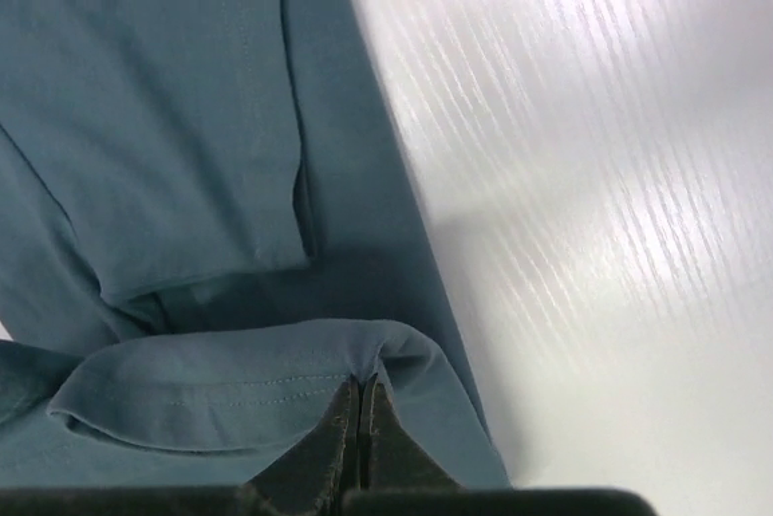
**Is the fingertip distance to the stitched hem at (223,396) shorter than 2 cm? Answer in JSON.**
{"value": false}

